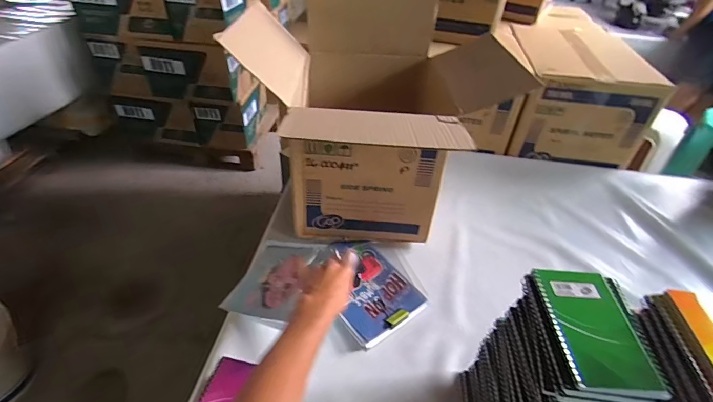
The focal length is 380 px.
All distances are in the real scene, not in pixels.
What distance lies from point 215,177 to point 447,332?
209.6 cm

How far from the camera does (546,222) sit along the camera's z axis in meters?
0.925

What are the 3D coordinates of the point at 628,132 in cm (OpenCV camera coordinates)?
(73.5, -18.6, 102.7)

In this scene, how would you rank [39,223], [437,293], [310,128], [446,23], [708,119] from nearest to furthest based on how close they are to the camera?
[310,128] → [437,293] → [446,23] → [39,223] → [708,119]

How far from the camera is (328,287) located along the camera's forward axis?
0.496 m

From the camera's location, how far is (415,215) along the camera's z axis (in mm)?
763

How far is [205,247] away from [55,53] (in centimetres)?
123.2

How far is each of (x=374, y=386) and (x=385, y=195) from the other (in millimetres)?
334

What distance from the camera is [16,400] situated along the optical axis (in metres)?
1.298

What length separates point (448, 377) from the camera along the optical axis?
61.5cm

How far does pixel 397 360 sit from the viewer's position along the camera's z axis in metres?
0.632

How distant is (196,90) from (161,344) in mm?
1320

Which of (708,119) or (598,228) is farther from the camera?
(708,119)

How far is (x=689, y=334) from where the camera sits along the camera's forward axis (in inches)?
15.05

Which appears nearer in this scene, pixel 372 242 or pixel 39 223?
pixel 372 242

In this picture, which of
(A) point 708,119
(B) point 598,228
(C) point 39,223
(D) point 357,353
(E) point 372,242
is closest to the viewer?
(D) point 357,353

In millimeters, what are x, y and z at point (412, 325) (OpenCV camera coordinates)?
(99, 220, 673)

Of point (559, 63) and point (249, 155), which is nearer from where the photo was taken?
point (559, 63)

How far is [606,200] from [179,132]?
220.2 centimetres

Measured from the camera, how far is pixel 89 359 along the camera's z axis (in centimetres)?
145.2

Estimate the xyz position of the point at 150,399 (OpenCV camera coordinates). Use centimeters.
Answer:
(-75.7, 72.9, 139.3)

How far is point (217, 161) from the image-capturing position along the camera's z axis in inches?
94.61

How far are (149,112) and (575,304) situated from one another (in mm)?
2459
